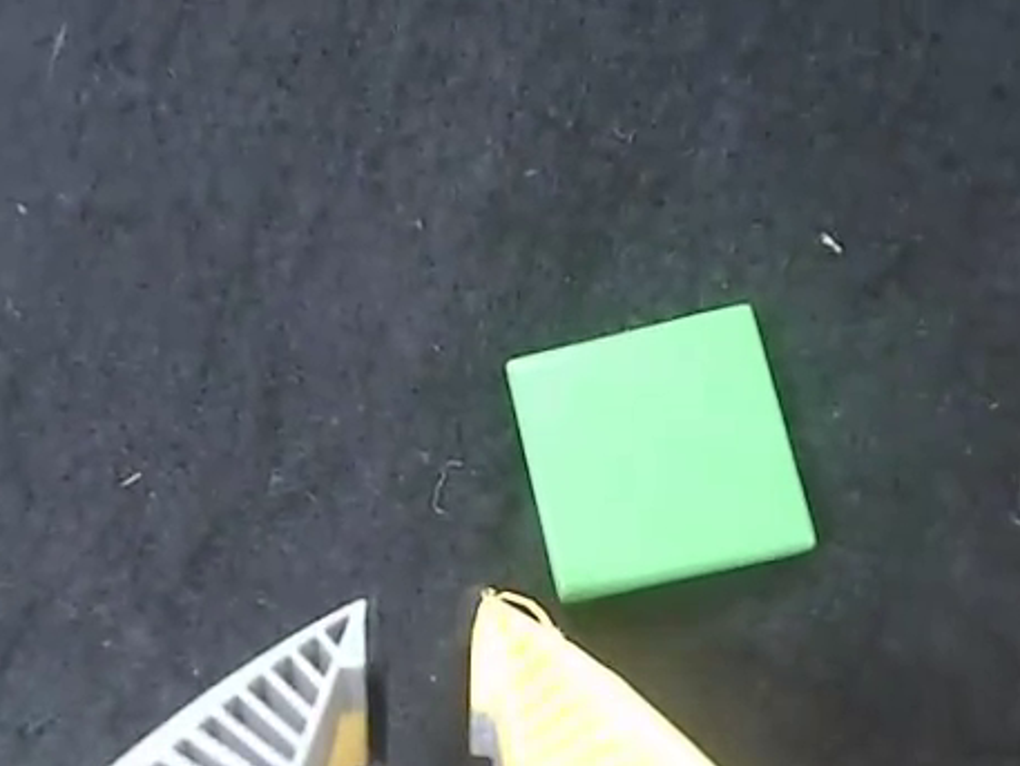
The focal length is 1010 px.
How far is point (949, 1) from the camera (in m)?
0.154
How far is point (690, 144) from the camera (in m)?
0.155
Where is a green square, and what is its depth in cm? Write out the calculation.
Pixel: (664, 472)
Opposite edges: (531, 484), (783, 424)
Span in the image = sqrt((783 - 531)^2 + (484 - 424)^2) = 259 px
True span ≈ 3.5 cm
Distance from the camera = focal length * true span / span in the image = 1010 * 3.5 / 259 = 13.6 cm
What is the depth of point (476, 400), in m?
0.153
